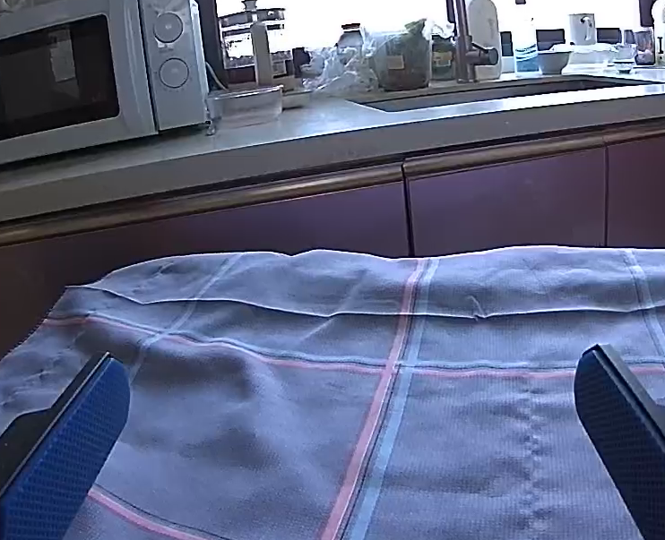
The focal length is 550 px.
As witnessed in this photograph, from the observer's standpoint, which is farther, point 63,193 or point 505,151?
point 505,151

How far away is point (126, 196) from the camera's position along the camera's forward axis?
2.158 ft

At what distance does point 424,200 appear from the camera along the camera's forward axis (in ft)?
2.407

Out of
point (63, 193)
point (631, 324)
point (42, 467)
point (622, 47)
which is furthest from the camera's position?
point (622, 47)

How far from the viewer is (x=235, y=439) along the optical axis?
279 millimetres

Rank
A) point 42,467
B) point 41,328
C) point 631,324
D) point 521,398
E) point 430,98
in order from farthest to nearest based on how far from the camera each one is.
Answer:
point 430,98, point 41,328, point 631,324, point 521,398, point 42,467

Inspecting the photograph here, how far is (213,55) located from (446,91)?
1.710 feet

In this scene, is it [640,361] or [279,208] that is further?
[279,208]

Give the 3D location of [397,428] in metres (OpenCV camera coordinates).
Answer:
(0.033, 0.083, 0.278)

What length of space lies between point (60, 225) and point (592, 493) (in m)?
0.662

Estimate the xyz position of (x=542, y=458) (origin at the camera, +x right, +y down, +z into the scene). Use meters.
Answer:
(0.097, 0.092, 0.237)

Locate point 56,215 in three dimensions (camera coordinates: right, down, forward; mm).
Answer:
(-362, -63, 654)

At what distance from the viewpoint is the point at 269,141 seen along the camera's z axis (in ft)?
2.207

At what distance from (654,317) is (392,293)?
7.36 inches

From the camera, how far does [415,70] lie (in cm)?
113.4

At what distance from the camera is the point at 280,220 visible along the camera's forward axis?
70.3 centimetres

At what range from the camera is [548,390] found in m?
0.280

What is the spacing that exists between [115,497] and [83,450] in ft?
0.553

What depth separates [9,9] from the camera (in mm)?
863

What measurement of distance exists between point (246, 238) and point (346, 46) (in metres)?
0.683

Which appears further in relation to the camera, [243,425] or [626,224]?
[626,224]

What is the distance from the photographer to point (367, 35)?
1.152m

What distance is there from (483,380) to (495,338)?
47 millimetres
